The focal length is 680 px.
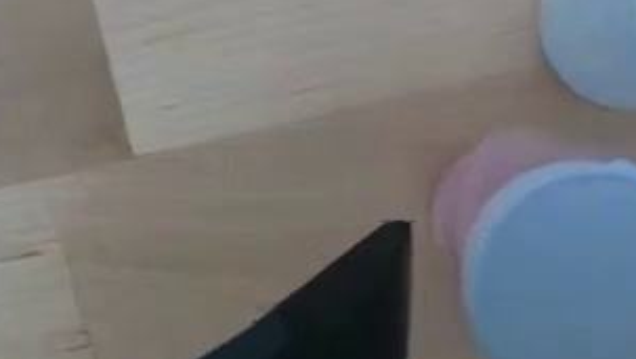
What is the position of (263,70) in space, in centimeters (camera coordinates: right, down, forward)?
(-0.9, -2.0, 12.8)

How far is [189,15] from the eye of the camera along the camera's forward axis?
128mm

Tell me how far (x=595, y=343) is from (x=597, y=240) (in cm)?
1.0

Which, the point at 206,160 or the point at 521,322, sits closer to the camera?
the point at 521,322

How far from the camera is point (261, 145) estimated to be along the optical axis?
129 mm

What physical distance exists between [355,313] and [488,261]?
0.015 meters

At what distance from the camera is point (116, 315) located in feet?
0.441

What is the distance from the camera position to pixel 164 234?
0.132 m

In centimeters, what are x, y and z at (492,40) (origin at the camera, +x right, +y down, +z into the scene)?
(3.3, -2.6, 12.5)

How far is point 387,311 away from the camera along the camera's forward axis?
0.086 metres

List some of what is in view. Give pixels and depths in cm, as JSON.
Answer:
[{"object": "pink bottle", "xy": [584, 276], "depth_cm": 6.6}]

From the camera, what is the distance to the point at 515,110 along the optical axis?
0.126 m

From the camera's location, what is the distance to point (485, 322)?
6.8 centimetres

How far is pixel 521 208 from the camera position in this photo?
0.222ft

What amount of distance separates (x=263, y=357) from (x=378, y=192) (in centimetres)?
6.7

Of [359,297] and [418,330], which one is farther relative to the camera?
[418,330]

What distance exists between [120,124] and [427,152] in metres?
0.055
